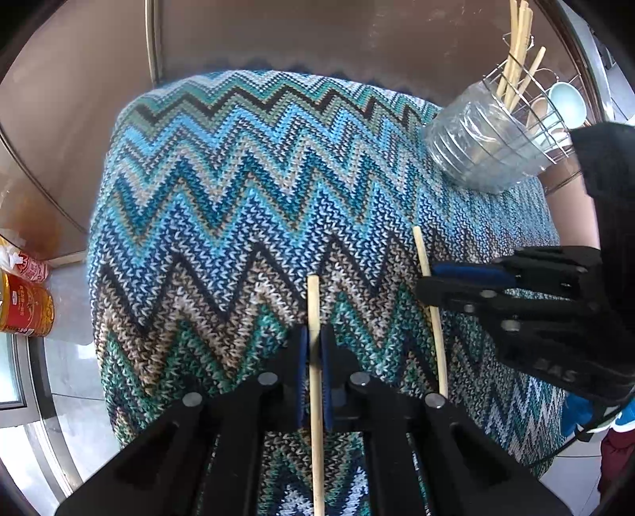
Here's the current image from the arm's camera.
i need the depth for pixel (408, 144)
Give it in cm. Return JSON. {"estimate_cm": 19}
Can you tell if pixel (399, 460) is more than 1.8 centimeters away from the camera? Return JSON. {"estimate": true}
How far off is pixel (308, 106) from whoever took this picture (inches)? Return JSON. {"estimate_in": 7}
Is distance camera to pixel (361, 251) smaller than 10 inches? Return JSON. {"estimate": true}
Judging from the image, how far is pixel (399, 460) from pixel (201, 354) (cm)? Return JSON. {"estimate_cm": 9}
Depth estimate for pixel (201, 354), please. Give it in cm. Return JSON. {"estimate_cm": 10}
